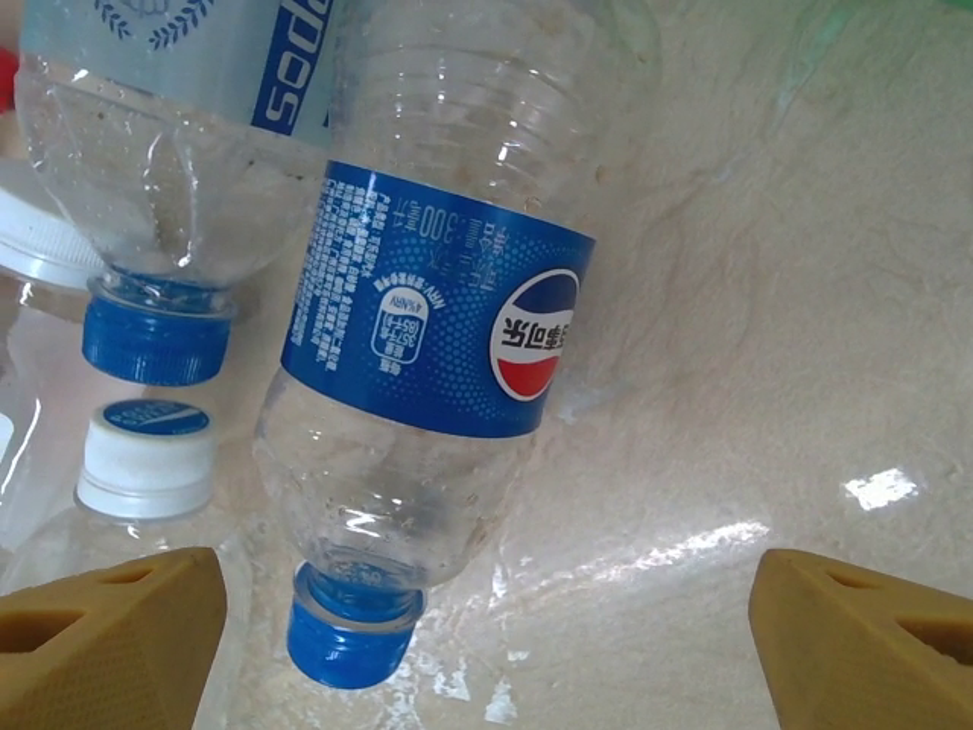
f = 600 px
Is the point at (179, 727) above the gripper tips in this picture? no
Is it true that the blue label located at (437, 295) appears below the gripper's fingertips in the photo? no
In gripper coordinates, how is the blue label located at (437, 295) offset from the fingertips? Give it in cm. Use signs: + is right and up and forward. (-0.9, 3.6, 2.8)
